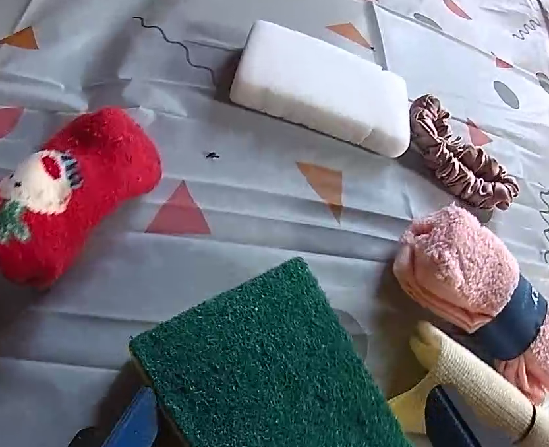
I need to know: is pixel x=76, y=246 nearer the camera than pixel x=307, y=175 is?
yes
is pixel x=287, y=131 behind pixel x=186, y=314 depth-wise
yes
Pixel x=76, y=246 is how far from pixel x=332, y=131? Give it in cm.
around 13.6 centimeters
Now find how far pixel x=307, y=175 is from pixel x=426, y=129. Give it in cm.
around 7.7 centimeters
What's the distance to pixel x=379, y=190 from the camera position? Give it in cm.
around 20.6 centimeters
Roughly how far is pixel x=186, y=314 from pixel x=379, y=190 in the actual scene? Give it in cm.
around 12.6 centimeters
